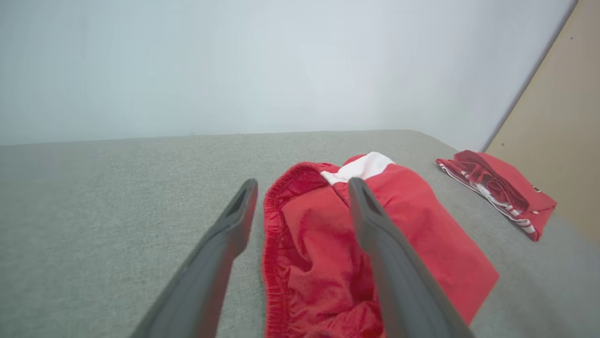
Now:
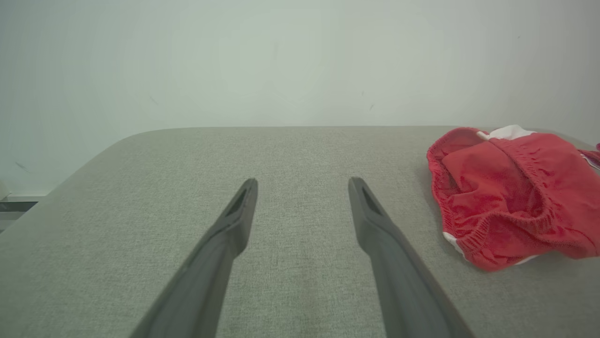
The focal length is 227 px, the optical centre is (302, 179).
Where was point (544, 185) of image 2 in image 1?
hidden
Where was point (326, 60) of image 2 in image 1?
[173, 45]
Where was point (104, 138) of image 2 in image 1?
out of view
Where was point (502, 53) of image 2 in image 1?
[373, 56]
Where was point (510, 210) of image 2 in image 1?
[352, 292]
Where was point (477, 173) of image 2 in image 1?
[317, 235]
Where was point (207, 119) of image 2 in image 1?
out of view
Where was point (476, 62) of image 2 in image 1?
[350, 63]
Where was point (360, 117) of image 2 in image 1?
[231, 119]
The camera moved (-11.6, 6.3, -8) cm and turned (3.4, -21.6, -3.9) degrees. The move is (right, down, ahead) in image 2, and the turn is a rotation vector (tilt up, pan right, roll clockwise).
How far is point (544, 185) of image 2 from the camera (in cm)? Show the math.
In image 1: hidden, so can't triangulate
Depth ≈ 19.8 cm
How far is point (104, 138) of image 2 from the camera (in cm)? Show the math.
In image 1: out of view, so can't triangulate
Depth ≈ 61.5 cm
